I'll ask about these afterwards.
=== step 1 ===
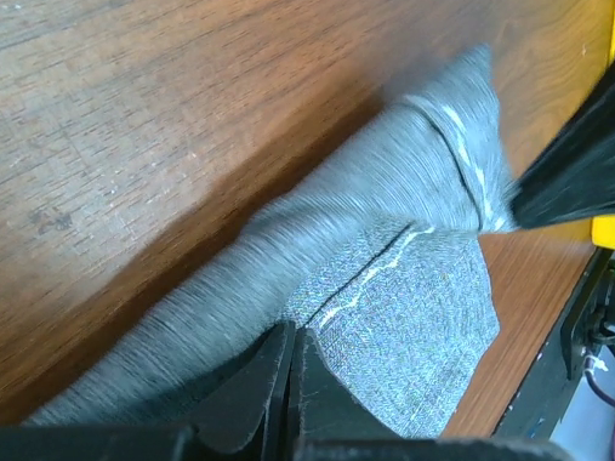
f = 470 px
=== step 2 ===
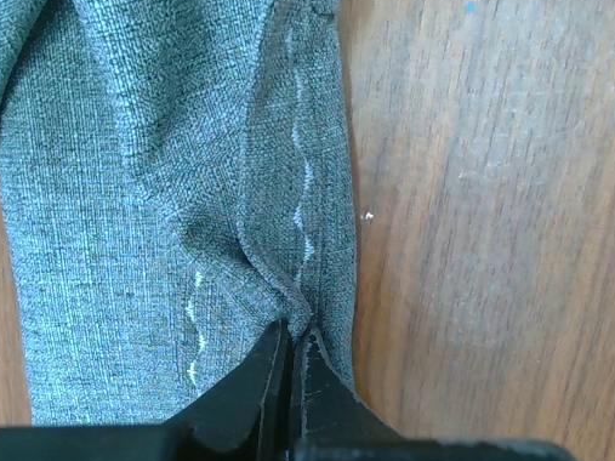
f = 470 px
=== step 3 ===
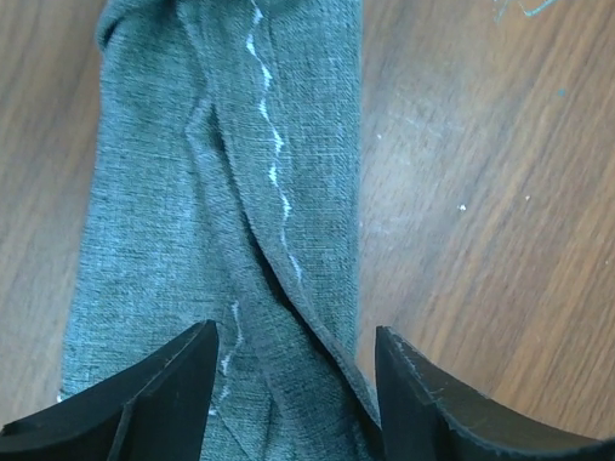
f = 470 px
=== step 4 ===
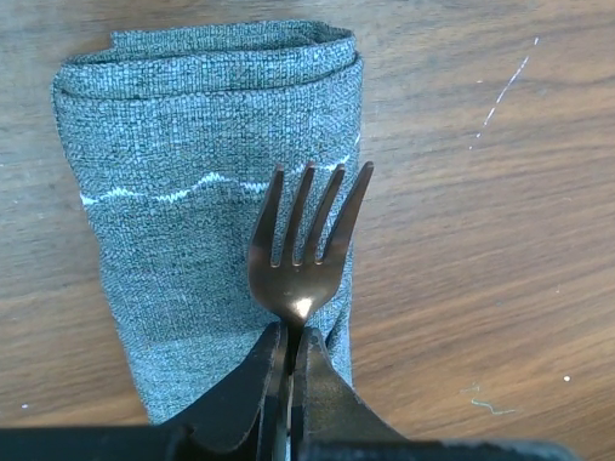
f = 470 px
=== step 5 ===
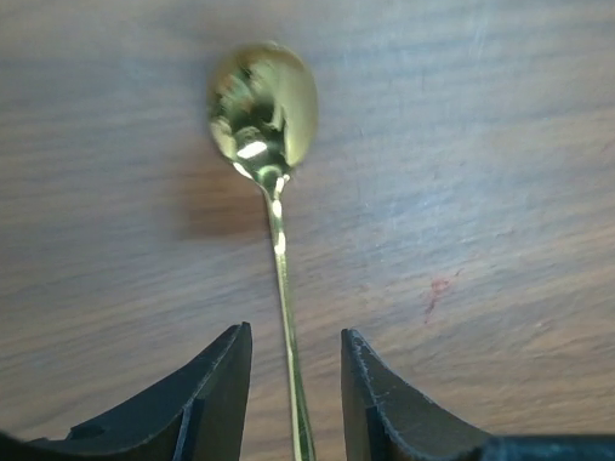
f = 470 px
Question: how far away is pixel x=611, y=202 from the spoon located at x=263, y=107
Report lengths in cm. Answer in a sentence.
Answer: The vector from the spoon located at x=263, y=107 to pixel x=611, y=202 has a length of 17.1 centimeters.

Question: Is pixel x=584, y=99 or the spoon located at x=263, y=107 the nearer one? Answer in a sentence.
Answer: Of pixel x=584, y=99 and the spoon located at x=263, y=107, the shallower in depth is the spoon located at x=263, y=107.

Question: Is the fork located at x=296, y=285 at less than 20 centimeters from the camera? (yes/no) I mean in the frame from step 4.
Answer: yes

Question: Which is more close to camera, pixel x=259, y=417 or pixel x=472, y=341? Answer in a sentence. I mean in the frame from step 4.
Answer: From the camera's viewpoint, the closer of pixel x=259, y=417 and pixel x=472, y=341 is pixel x=259, y=417.

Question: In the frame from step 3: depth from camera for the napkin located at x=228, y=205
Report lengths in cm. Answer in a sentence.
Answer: The depth of the napkin located at x=228, y=205 is 16.8 centimeters.

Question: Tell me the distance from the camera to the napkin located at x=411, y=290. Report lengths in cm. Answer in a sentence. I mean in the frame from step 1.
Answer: The napkin located at x=411, y=290 sits 18.5 centimeters from the camera.

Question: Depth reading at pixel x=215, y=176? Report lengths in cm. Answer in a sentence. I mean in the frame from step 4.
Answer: The range from the camera to pixel x=215, y=176 is 13.0 centimeters.

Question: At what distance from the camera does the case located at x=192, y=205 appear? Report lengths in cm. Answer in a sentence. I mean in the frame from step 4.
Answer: The case located at x=192, y=205 lies at roughly 13.3 centimeters from the camera.

